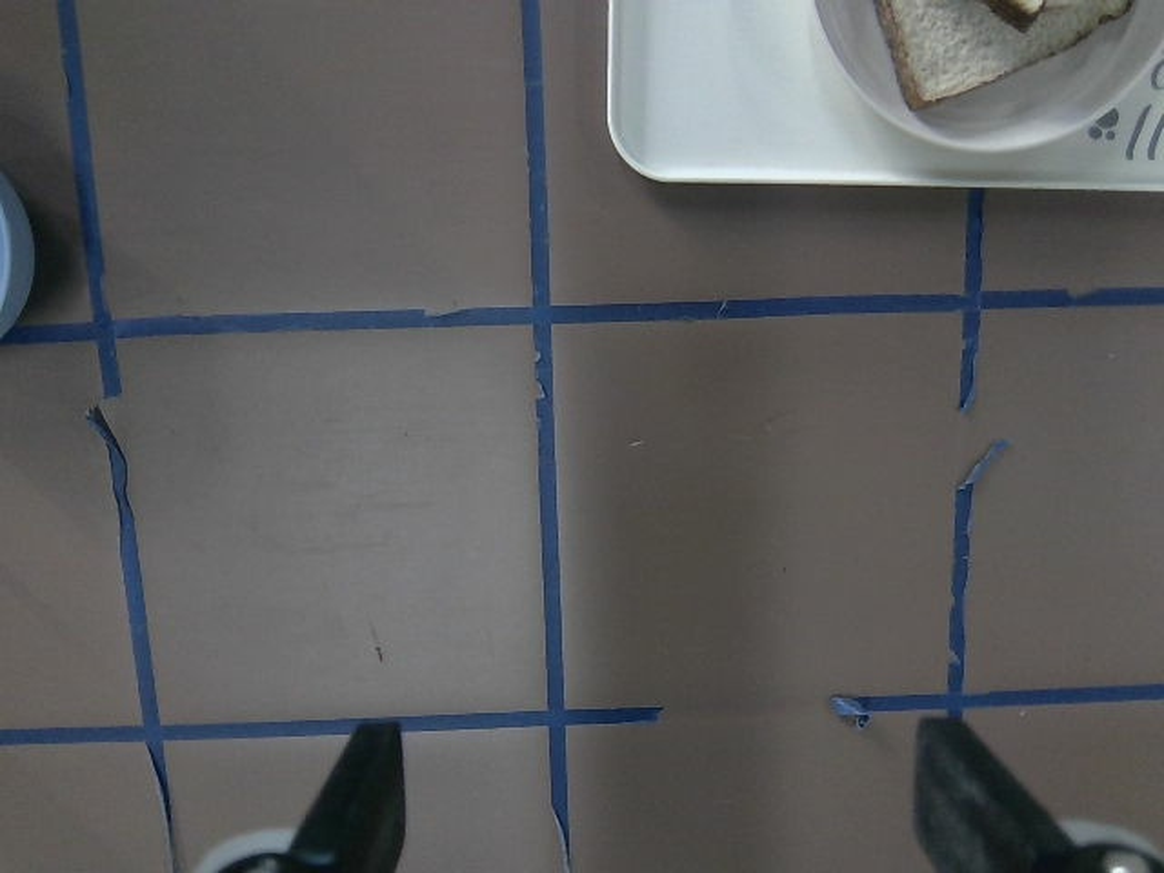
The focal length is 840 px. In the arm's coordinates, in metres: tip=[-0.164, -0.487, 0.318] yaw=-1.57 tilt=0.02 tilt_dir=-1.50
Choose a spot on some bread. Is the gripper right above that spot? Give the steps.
Bread: pixel (952, 46)
Spot straight below the gripper: (600, 477)
Error right in the image ≈ 0.184 m
Error up in the image ≈ 0.225 m
Image right, in the arm's axes = (cos(yaw), sin(yaw)) = (cos(-1.57), sin(-1.57)) = (0.001, -1.000)
Image up, in the arm's axes = (-sin(yaw), cos(yaw)) = (1.000, 0.001)
Move = error right × image right + error up × image up = 0.184 × (0.001, -1.000) + 0.225 × (1.000, 0.001) = (0.225, -0.184) m
Target = tip + move = (-0.164, -0.487) + (0.225, -0.184) = (0.061, -0.671) m
Distance to move = √(0.225² + (-0.184)²) = 0.291 m
Lined up (within 0.02 m)? 0.291 ≥ 0.02, so no
